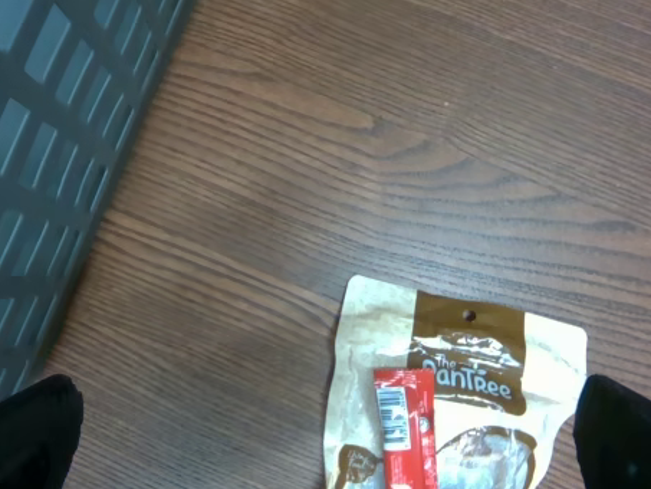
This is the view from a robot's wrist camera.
Which of the red stick pack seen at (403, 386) or the snack bag seen at (506, 357) is nearest the gripper's fingertips?
Answer: red stick pack
